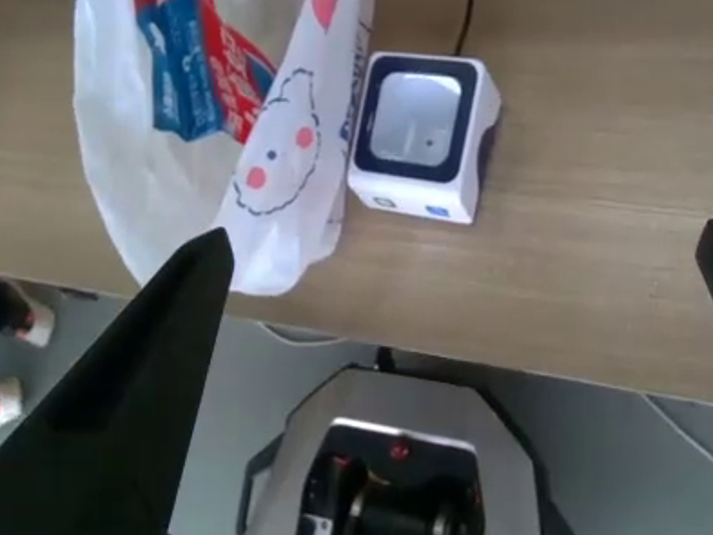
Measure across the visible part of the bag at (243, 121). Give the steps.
Real size ≈ 19.5 cm
Edges: (76, 120), (350, 123)
Size in the image = √((350 - 76)² + (123 - 120)²) = 274 px
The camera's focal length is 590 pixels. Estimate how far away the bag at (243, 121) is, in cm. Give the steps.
Distance = focal length × real size / size in the image = 590 × 19.5 / 274 = 42.0 cm
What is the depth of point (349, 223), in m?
0.504
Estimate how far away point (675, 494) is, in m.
1.052
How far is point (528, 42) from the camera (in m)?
0.490
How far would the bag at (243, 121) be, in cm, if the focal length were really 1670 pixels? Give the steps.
Distance = focal length × real size / size in the image = 1670 × 19.5 / 274 = 118.9 cm
